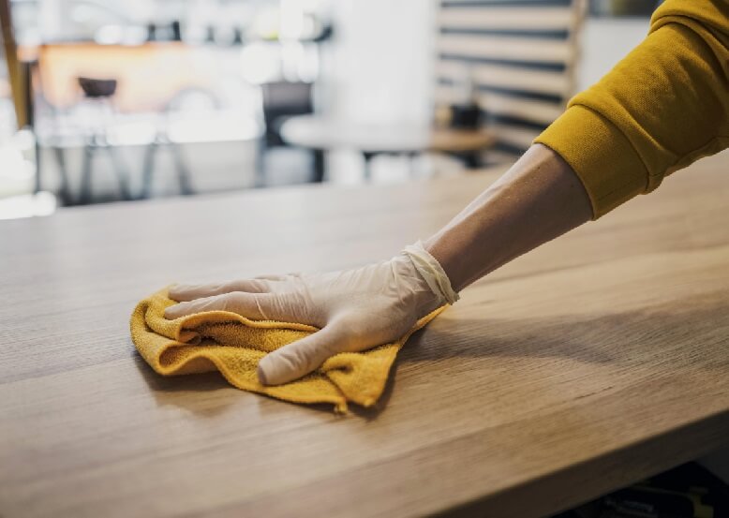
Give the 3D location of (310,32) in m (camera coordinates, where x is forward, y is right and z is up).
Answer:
(5.64, -0.45, 1.88)

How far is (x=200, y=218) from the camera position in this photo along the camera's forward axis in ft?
4.04

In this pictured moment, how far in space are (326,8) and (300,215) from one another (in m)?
4.93

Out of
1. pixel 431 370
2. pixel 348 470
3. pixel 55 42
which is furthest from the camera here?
pixel 55 42

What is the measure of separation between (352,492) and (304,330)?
26cm

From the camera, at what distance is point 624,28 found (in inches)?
121

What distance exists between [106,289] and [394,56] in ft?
15.8

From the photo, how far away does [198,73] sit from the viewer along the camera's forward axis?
5332 mm

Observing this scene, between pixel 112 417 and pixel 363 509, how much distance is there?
0.25 m

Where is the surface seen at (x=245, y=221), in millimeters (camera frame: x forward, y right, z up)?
(1221, -215, 67)

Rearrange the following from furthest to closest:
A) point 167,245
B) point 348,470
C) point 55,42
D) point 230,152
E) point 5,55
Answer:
point 230,152 > point 55,42 > point 5,55 > point 167,245 > point 348,470

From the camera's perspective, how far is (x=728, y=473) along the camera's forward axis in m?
0.84

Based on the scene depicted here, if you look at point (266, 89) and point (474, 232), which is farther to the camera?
point (266, 89)

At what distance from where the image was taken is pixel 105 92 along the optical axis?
14.7 ft

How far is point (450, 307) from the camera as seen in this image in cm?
88

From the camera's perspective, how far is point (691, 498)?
0.81 m

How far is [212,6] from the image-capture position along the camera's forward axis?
5273mm

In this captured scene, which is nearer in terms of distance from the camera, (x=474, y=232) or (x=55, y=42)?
(x=474, y=232)

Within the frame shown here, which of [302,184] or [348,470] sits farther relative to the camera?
[302,184]

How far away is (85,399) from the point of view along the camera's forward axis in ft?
2.08

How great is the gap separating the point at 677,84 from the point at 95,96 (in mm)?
4383

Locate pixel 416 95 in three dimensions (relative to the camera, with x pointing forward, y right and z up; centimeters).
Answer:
(527, 40, 127)

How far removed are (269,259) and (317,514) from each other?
1.84 feet
